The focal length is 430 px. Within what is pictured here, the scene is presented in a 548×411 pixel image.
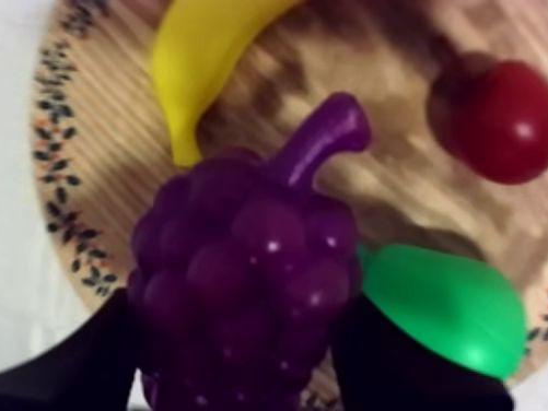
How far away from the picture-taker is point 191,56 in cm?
14.4

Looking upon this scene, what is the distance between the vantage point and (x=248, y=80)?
0.170 m

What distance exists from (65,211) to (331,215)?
0.461 ft

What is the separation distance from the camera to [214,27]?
0.139 meters

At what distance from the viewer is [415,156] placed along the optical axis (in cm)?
17.3

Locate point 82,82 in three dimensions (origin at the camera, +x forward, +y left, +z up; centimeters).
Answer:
(17.1, 8.5, 5.6)

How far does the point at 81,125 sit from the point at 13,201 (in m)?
0.066

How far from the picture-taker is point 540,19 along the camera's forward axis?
0.475ft

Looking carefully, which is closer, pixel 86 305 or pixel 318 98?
pixel 318 98

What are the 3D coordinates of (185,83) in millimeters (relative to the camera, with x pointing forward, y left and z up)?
(150, 32, 45)

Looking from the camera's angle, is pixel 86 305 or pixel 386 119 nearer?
pixel 386 119

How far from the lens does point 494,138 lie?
13.2 cm

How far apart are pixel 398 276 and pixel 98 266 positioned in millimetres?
137

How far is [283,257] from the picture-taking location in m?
0.096

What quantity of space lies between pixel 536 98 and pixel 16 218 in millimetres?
245

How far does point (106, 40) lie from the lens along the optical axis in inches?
6.53

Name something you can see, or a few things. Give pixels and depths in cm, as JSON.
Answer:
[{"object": "green pear", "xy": [441, 313], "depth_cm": 13.8}, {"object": "small red fruit", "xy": [505, 119], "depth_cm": 12.7}, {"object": "banana", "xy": [200, 56], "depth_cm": 14.4}]
